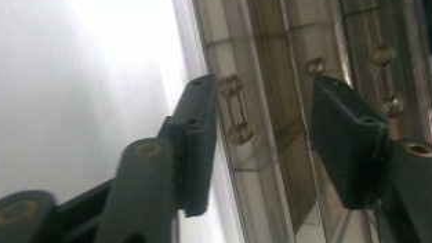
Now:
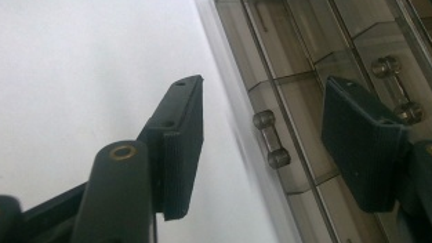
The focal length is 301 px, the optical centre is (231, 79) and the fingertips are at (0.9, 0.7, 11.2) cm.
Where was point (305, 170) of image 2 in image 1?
[264, 146]
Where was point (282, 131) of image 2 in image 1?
[248, 102]
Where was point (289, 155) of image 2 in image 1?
[252, 130]
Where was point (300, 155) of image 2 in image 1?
[263, 130]
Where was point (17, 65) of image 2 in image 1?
out of view
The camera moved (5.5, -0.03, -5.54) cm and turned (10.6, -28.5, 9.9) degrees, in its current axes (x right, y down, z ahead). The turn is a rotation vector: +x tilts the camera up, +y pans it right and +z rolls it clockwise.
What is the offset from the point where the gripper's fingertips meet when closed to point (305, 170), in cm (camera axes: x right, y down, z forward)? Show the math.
Match in image 1: (264, 146)
Lens distortion: small
Corrected for the turn = (264, 146) rotated by (-10.6, 28.5, -9.9) degrees = (471, 208)
Parallax in x = 471 - 305 = 166 px
Pixels from centre = 471 - 231 = 240 px
Depth = (focal length × move right - pixels from centre × move ahead) / parallax = (301 × 5.5 - 240 × (-5.54)) / 166 = (1655.5 - (-1329.6)) / 166 = 2985.1 / 166 = 18.0 cm
Right of the camera = (x - centre x) × depth / focal length = (305 - 231) × 18.0 / 301 = 4.4 cm
Down from the camera = (y - centre y) × depth / focal length = (170 - 79) × 18.0 / 301 = 5.4 cm
Offset = (right, down, depth) - fingertips = (4.4, 5.4, 18.0) - (0.9, 0.7, 11.2) = (3.5, 4.7, 6.8) cm
Between the fingers? no
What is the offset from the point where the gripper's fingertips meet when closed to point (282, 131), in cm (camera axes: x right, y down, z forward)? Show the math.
Match in image 1: (248, 102)
Lens distortion: small
Corrected for the turn = (248, 102) rotated by (-10.6, 28.5, -9.9) degrees = (431, 151)
Parallax in x = 431 - 282 = 149 px
Pixels from centre = 431 - 231 = 200 px
Depth = (focal length × move right - pixels from centre × move ahead) / parallax = (301 × 5.5 - 200 × (-5.54)) / 149 = (1655.5 - (-1108)) / 149 = 2763.5 / 149 = 18.5 cm
Right of the camera = (x - centre x) × depth / focal length = (282 - 231) × 18.5 / 301 = 3.1 cm
Down from the camera = (y - centre y) × depth / focal length = (131 - 79) × 18.5 / 301 = 3.2 cm
Offset = (right, down, depth) - fingertips = (3.1, 3.2, 18.5) - (0.9, 0.7, 11.2) = (2.2, 2.5, 7.3) cm
Between the fingers? no
